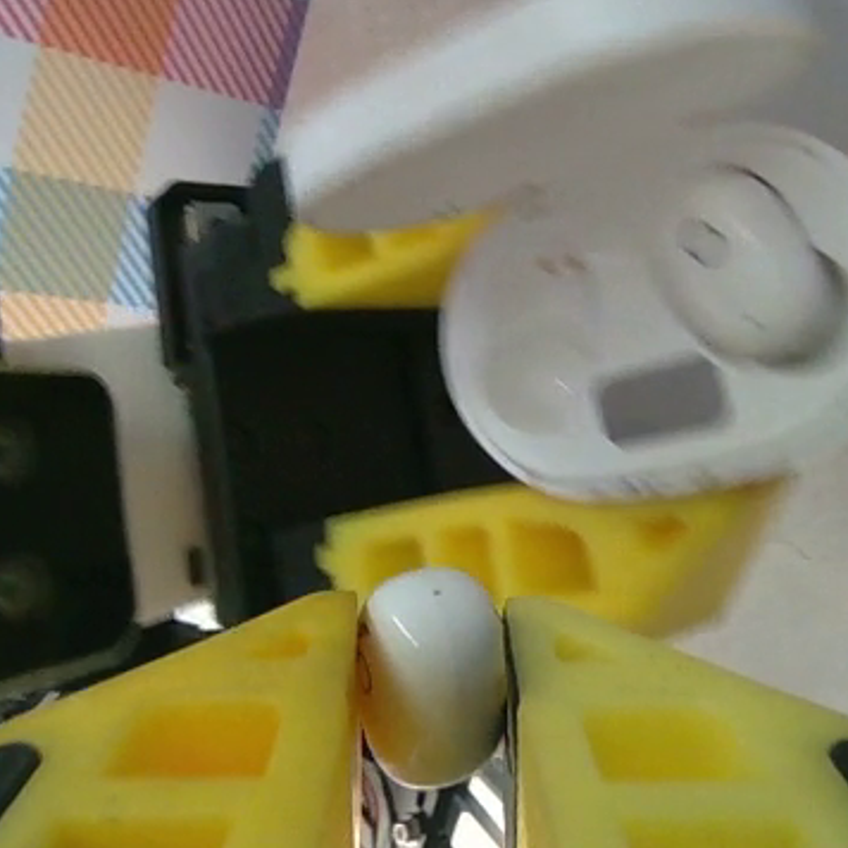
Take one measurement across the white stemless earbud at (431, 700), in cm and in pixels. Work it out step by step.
True span ≈ 2.0 cm
Endpoints: (431, 570), (431, 787)
Span in pixels = 787 − 570 = 217 px
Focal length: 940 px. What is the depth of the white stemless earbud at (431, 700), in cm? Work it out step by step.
Distance from the camera = focal length × true span / span in pixels = 940 × 2.0 / 217 = 8.7 cm
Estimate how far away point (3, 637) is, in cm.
11.6
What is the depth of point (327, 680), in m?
0.07
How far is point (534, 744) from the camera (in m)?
0.06
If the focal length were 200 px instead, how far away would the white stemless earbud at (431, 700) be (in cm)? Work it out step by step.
Distance from the camera = focal length × true span / span in pixels = 200 × 2.0 / 217 = 1.8 cm
